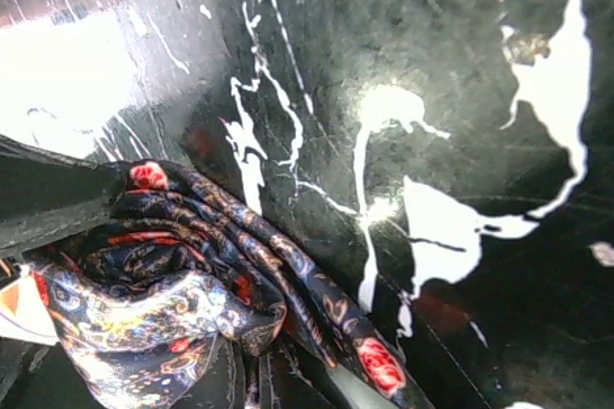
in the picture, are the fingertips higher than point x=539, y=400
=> yes
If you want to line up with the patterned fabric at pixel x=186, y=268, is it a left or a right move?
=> left
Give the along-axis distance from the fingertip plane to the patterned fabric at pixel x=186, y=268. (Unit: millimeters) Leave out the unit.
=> 6
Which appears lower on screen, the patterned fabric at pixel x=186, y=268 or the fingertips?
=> the fingertips
